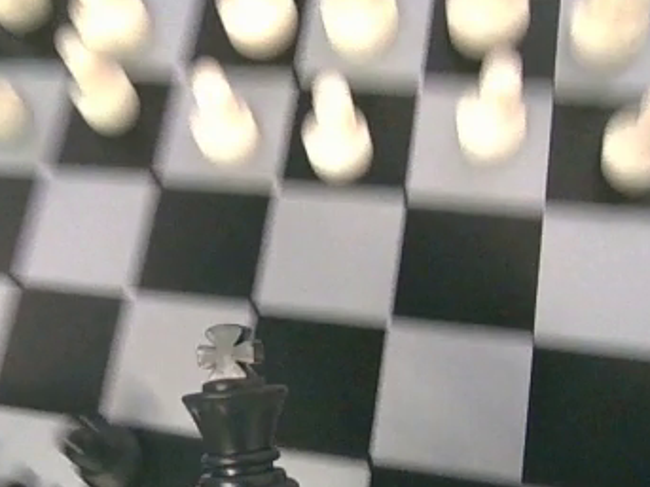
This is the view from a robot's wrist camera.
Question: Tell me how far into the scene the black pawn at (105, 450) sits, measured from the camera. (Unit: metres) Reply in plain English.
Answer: Measured from the camera, the black pawn at (105, 450) is 0.16m away.

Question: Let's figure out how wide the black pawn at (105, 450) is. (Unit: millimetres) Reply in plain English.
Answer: The black pawn at (105, 450) is approximately 14mm in width.

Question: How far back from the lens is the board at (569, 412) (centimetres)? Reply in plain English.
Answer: The estimated depth of the board at (569, 412) from the camera is 16cm.

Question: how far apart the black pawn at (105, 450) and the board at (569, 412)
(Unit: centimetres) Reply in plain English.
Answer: The direct distance between the black pawn at (105, 450) and the board at (569, 412) works out to 10cm.

